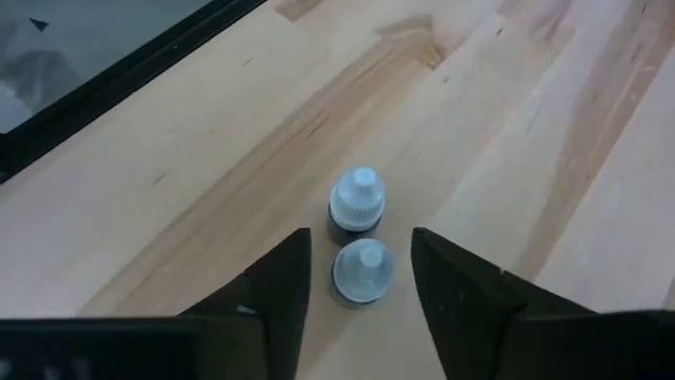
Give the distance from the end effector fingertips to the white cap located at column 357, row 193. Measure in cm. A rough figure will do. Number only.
2
